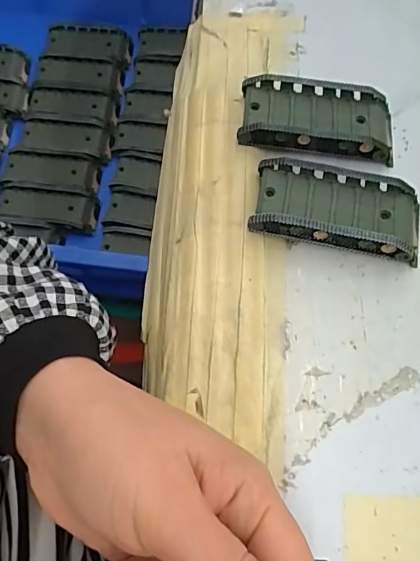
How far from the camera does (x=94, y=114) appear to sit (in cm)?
50.6

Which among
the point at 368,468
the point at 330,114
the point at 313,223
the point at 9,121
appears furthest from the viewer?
the point at 9,121

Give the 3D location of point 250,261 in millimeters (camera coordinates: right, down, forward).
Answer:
(23, -10, 252)

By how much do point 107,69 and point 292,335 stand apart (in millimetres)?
422

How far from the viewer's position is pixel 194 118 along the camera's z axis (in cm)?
29.6

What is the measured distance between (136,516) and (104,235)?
0.348 meters

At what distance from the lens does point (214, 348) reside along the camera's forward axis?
233mm

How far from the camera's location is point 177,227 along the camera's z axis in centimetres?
26.5

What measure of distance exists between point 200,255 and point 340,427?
0.379 ft

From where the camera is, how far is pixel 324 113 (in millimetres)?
282

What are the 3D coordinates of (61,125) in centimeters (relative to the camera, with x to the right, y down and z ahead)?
(-16.2, -16.7, 50.1)

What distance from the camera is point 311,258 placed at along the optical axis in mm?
261

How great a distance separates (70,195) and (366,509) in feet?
1.272

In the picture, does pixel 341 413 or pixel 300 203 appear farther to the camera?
pixel 300 203

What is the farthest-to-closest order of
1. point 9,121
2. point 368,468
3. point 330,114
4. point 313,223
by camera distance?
point 9,121 → point 330,114 → point 313,223 → point 368,468

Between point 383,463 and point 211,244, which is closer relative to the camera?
point 383,463

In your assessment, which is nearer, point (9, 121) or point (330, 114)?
point (330, 114)

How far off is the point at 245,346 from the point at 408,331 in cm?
9.0

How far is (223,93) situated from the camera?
30.3cm

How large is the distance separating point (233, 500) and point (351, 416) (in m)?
0.093

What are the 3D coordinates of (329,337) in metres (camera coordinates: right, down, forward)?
(0.065, 0.031, 0.243)

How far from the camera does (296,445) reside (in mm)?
221

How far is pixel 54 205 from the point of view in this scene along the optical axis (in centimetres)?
46.4
